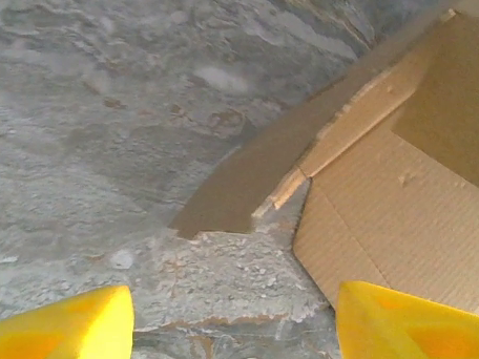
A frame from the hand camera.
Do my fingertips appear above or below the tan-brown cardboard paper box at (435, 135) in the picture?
below
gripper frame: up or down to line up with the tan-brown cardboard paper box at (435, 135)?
up
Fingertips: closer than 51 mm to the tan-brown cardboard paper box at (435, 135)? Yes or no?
no
